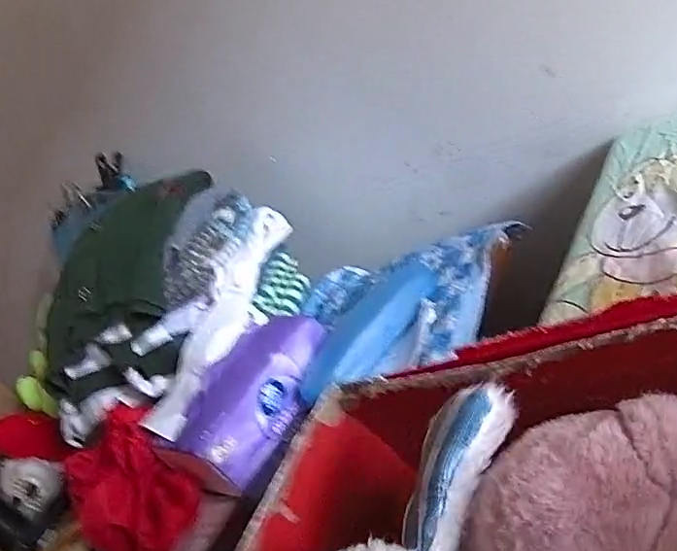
From the viewpoint of this photo, pixel (162, 342) is sixty-five centimetres away.
Depth comparison of pixel (206, 340) and pixel (310, 163): the farther is pixel (310, 163).
Pixel (304, 359) sits fifty-nine centimetres from the camera.
The straight-line distance between pixel (108, 409) and pixel (162, 342) is eight centimetres.
The camera is separated from pixel (305, 41) by sixty-nine centimetres.
